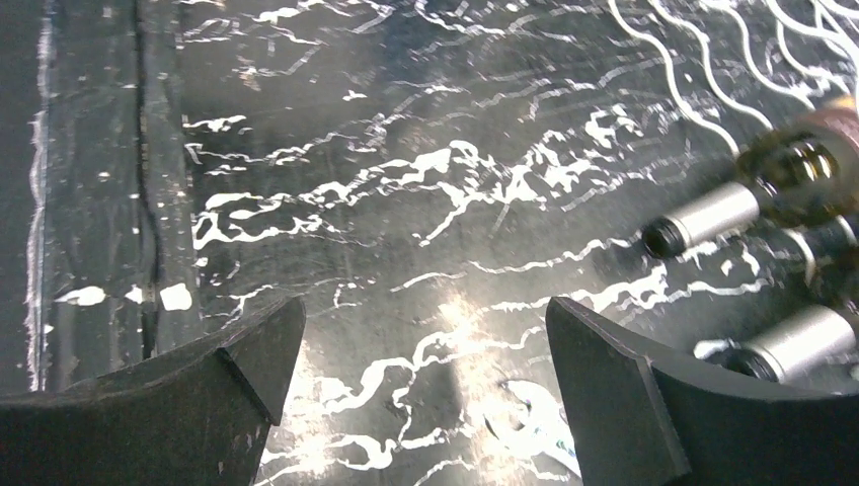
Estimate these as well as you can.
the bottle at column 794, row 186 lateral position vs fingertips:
Right by 23.6 cm.
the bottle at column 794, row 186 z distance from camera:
27.7 cm.
